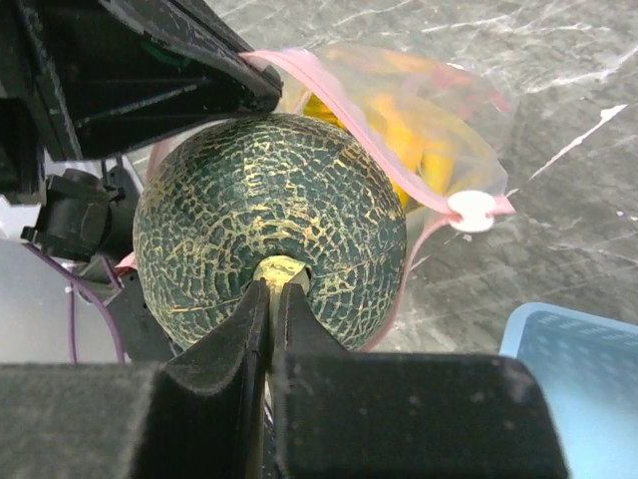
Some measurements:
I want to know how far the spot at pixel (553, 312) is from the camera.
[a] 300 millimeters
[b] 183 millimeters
a

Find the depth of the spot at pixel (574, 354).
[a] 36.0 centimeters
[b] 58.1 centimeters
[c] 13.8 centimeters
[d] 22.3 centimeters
a

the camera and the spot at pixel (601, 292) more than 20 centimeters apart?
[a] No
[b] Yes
b

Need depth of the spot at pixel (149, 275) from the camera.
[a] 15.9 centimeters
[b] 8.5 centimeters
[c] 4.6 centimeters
a

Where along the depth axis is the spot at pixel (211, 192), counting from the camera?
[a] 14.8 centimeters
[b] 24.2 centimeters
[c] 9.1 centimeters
a

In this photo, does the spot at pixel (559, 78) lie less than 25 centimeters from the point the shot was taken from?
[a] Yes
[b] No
b

